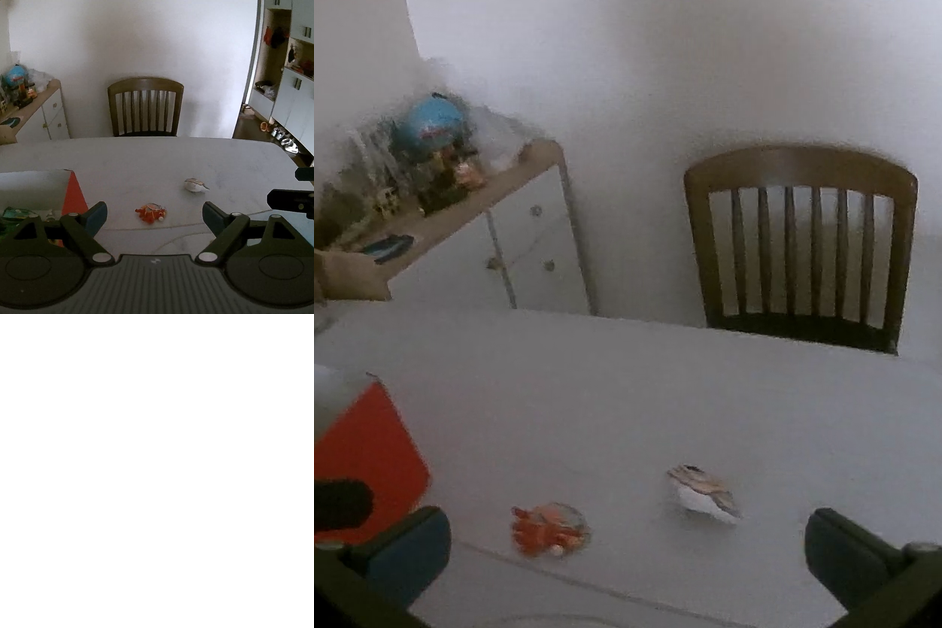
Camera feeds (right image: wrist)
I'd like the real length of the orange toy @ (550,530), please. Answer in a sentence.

Based on the photo, the length of the orange toy @ (550,530) is estimated at 5.5 cm.

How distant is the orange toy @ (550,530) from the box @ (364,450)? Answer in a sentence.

distance from the box @ (364,450) to the orange toy @ (550,530) is roughly 14.6 cm

